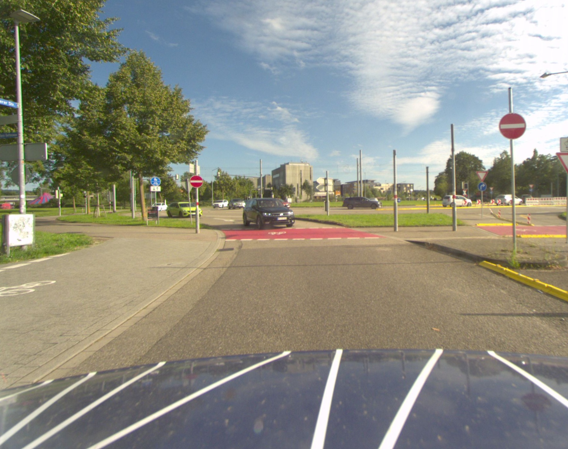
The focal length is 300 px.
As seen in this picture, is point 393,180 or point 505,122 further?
point 393,180

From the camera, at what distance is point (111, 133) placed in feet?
62.9

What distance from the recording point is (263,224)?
15723 mm

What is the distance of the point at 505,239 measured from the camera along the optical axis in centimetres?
878

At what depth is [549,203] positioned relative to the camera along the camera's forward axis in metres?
32.4

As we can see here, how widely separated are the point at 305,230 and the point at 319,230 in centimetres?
76

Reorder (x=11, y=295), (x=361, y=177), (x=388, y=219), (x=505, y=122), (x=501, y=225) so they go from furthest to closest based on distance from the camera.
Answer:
(x=361, y=177) > (x=388, y=219) > (x=501, y=225) > (x=11, y=295) > (x=505, y=122)

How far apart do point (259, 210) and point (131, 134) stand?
918 cm

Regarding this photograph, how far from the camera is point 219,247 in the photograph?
11.6 m

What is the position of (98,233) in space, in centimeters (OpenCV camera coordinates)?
(-933, 35, 1766)

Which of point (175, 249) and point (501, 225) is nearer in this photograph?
point (175, 249)

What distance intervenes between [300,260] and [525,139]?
606 cm

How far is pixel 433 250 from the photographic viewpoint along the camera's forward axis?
7.82m

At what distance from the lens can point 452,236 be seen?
1083 centimetres

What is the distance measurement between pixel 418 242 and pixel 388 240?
112 centimetres

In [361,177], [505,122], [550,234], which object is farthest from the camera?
[361,177]

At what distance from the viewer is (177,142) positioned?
83.1ft

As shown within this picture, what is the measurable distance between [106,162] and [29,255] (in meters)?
14.2

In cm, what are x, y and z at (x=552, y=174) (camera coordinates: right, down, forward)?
(5940, -1080, 5465)

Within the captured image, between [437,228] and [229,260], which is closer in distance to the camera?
[229,260]

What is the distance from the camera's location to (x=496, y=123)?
5537 mm

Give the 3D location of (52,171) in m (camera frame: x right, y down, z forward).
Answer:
(-24.13, -5.92, 36.91)

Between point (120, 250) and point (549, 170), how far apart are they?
81.6 metres
